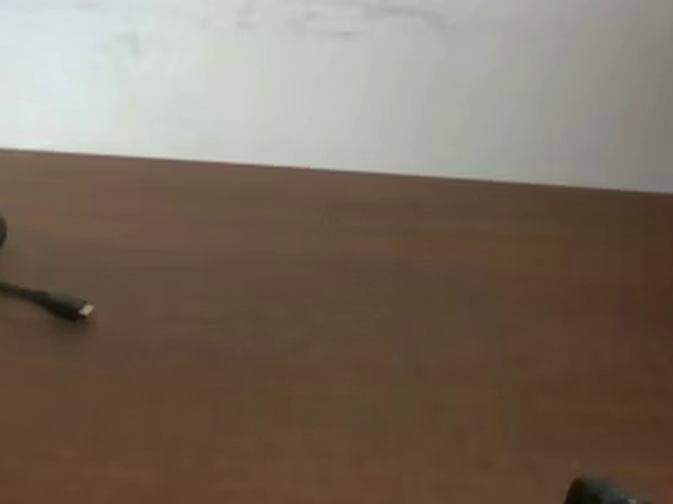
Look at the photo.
Tell me the distance from the viewpoint to the point at (281, 83). [inches] No need to be exact.
Answer:
23
Estimate the camera's range to the point at (612, 71). [inches] No need to be exact.
Answer:
24
What's the camera's distance to the point at (7, 240), in inches? No need to be exact.
Answer:
18
camera to the point at (350, 345) distance pls
[inches] No need to be exact.
Answer:
17
whether the point at (500, 318) is farther from the viewer than the point at (610, 229)
(Y/N)
Answer:
N
How far apart are the point at (7, 240) and the point at (612, 71) in real space, point to point, in inches? No need to be exact.
Answer:
18
How far does the point at (14, 432) lie from the point of view of this shot, in inches? No need to be exact.
Answer:
13
